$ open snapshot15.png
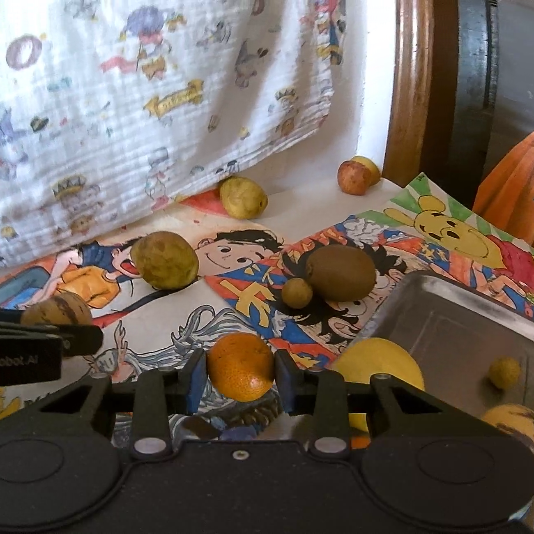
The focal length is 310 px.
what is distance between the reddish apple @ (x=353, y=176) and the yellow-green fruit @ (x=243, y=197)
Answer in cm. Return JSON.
{"result_cm": 22.7}
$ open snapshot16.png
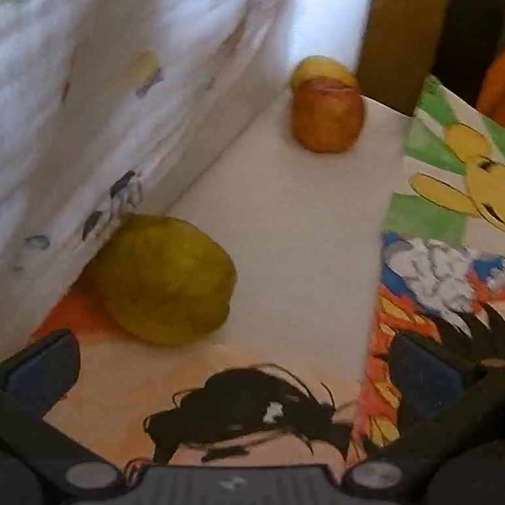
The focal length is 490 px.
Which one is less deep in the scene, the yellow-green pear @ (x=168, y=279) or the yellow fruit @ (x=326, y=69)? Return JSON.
{"result": "yellow-green pear"}
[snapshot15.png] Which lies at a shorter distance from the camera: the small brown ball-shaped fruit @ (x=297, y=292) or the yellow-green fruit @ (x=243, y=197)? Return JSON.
{"result": "small brown ball-shaped fruit"}
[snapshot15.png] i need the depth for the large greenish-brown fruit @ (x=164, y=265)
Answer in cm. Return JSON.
{"result_cm": 25.2}
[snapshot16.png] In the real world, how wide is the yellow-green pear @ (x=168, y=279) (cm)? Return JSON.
{"result_cm": 5.9}
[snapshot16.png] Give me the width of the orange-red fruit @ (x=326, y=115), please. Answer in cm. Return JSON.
{"result_cm": 5.9}
